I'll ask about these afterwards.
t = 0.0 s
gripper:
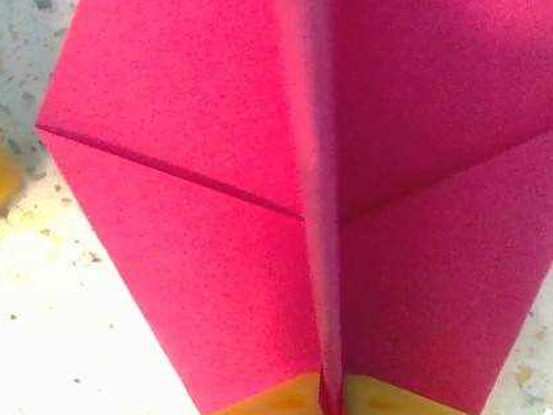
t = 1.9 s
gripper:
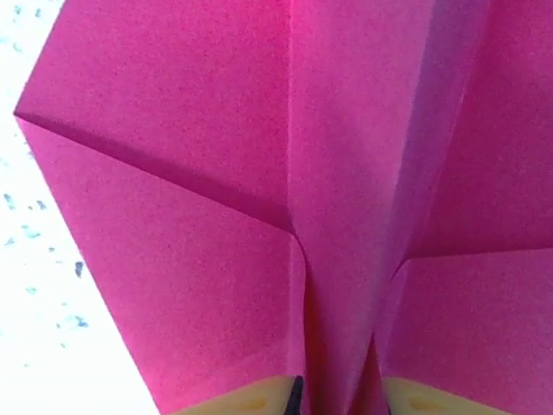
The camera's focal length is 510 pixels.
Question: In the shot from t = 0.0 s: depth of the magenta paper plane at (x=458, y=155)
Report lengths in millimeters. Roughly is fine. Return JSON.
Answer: {"answer_mm": 84}

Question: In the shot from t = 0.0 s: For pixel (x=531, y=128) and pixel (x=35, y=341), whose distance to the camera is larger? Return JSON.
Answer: {"answer": "pixel (x=35, y=341)"}

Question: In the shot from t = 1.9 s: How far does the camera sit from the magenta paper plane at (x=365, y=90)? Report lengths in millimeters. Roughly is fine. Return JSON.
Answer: {"answer_mm": 87}

